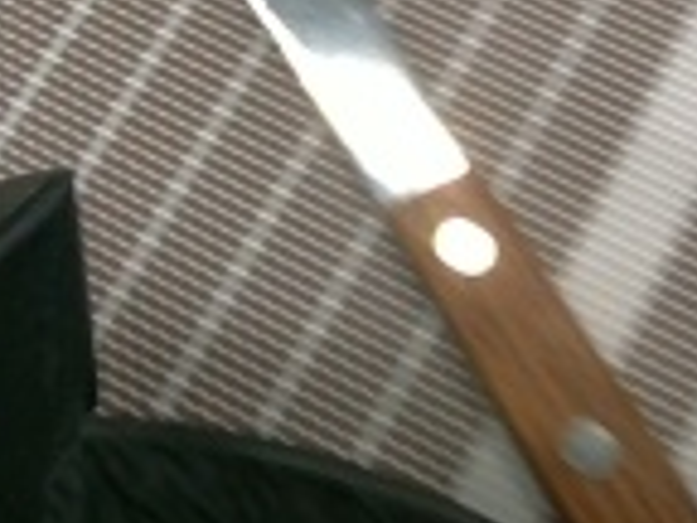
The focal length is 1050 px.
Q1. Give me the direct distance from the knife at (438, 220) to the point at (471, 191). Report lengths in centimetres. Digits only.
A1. 0.6

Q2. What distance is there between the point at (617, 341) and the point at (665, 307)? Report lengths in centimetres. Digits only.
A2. 0.7

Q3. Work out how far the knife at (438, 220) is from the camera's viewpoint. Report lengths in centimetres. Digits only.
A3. 13.2

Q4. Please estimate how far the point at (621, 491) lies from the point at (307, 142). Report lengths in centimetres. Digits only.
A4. 5.9

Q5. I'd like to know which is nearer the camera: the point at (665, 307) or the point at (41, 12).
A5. point at (665, 307)

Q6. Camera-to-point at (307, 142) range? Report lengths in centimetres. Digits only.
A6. 14.0

